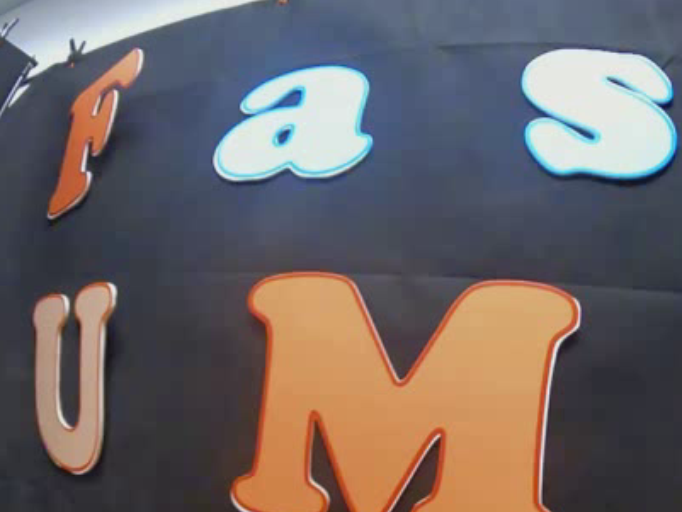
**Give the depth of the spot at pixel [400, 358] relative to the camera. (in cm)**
54.3 cm

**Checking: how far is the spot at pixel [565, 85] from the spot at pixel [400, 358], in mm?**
458 mm

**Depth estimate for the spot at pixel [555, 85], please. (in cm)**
65.3 cm

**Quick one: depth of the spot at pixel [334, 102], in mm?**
736 mm

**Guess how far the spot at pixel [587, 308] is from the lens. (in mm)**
508 mm

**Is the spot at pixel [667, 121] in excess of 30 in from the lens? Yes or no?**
No

